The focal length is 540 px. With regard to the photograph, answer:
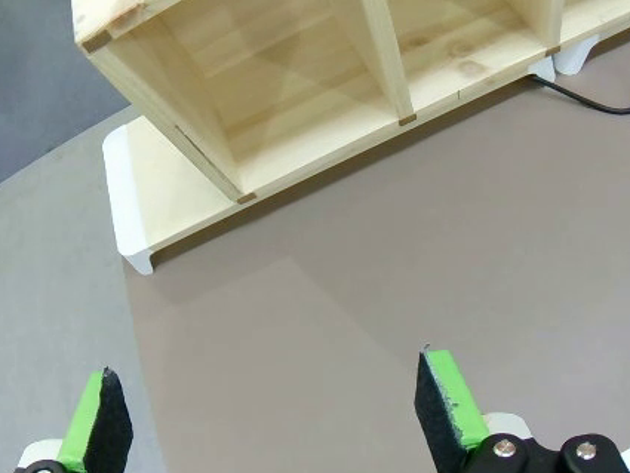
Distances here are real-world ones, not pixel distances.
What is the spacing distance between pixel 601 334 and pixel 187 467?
460 mm

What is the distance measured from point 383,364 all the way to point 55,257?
64.42 inches

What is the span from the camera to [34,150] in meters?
2.085

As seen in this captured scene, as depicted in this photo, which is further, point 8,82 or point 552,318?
point 8,82

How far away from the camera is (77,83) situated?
215.3 centimetres

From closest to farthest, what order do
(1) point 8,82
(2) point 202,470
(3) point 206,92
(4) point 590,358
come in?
(4) point 590,358, (2) point 202,470, (3) point 206,92, (1) point 8,82

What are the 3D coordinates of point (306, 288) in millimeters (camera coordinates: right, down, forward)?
(-10, 57, 586)

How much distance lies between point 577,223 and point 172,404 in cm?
49.0

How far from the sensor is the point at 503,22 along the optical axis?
0.551 meters

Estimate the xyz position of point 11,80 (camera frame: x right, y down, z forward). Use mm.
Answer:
(-1558, -789, 2371)

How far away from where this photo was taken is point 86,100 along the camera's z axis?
6.839 feet

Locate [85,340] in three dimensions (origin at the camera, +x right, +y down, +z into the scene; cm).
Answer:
(-75.4, 34.8, 164.0)

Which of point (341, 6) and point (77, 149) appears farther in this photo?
point (77, 149)

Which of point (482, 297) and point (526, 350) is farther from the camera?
point (482, 297)

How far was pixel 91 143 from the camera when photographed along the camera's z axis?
6.439ft

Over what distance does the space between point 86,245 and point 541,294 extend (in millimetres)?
1634

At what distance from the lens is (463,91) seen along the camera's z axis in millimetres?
540

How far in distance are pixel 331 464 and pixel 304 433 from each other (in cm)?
4.3

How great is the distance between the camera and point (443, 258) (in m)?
0.554

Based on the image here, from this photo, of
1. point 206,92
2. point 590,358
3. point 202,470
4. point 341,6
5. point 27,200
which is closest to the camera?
point 590,358

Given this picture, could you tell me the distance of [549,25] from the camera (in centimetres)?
49.4

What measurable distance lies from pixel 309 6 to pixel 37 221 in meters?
1.711

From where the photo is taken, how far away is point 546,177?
549mm
